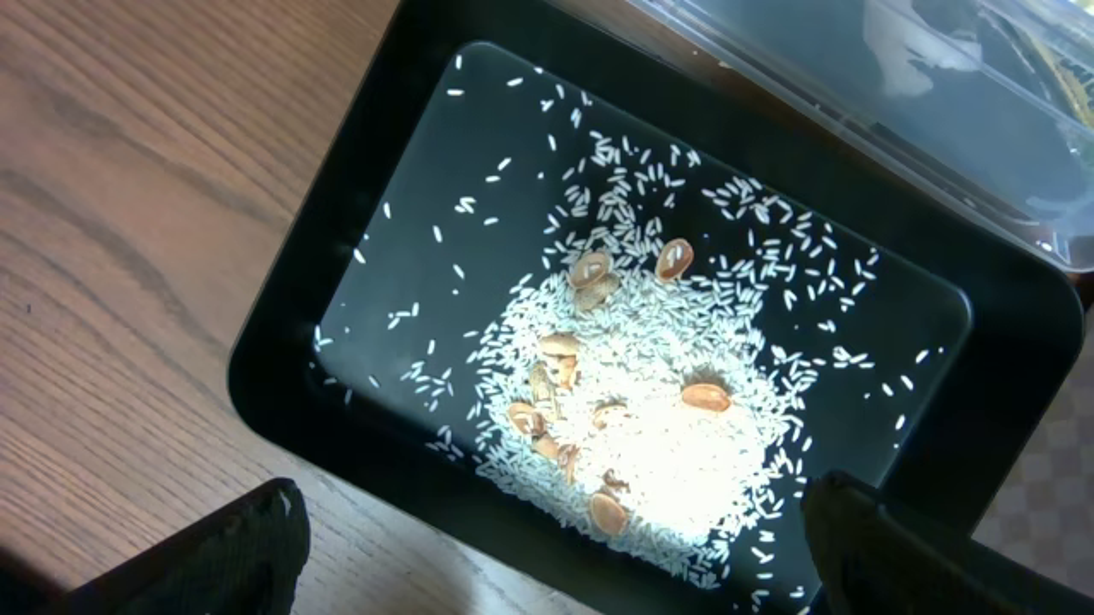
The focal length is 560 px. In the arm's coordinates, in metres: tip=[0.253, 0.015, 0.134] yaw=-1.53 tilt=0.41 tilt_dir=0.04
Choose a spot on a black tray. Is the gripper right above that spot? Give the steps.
Black tray: pixel (1019, 318)
Going straight down, the gripper lands at: (547, 375)
Gap right in the image: about 0.182 m
Gap up in the image: about 0.028 m
Image right, in the arm's axes = (cos(yaw), sin(yaw)) = (cos(-1.53), sin(-1.53)) = (0.041, -0.999)
Image up, in the arm's axes = (-sin(yaw), cos(yaw)) = (0.999, 0.041)
Move = gap right * image right + gap up * image up = 0.182 * (0.041, -0.999) + 0.028 * (0.999, 0.041) = (0.035, -0.181) m
Goal = tip + move = (0.253, 0.015) + (0.035, -0.181) = (0.288, -0.166) m
Distance to move = sqrt(0.035^2 + (-0.181)^2) = 0.184 m
Lined up (within 0.02 m)? 0.184 >= 0.02, so no
